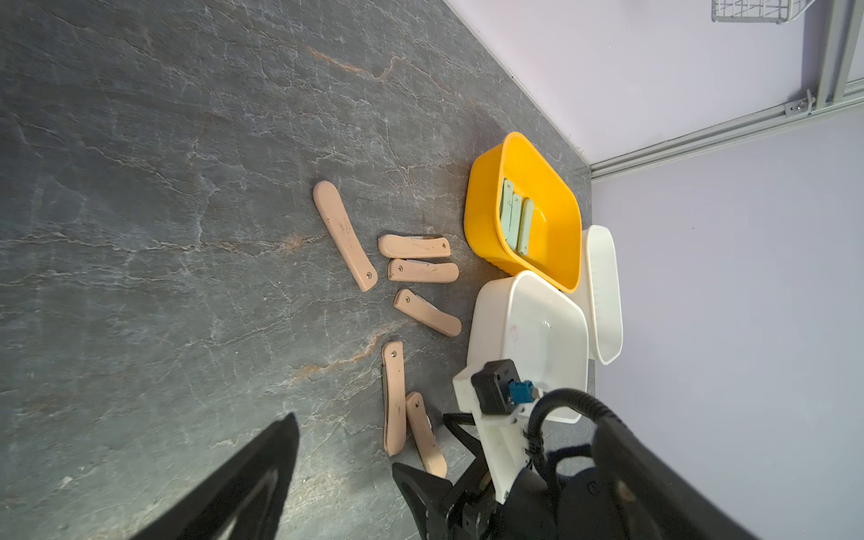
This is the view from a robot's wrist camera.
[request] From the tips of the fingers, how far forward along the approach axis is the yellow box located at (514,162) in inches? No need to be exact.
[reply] 16 inches.
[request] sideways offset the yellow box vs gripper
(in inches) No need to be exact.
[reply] 5 inches right.
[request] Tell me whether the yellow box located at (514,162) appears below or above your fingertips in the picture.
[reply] Above.
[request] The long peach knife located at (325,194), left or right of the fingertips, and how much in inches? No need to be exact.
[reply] 4 inches left.
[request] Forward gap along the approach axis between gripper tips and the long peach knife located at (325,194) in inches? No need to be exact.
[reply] 8 inches.
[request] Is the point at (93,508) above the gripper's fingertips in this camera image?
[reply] No.
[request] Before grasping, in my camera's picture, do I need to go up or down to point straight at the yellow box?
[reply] Up.
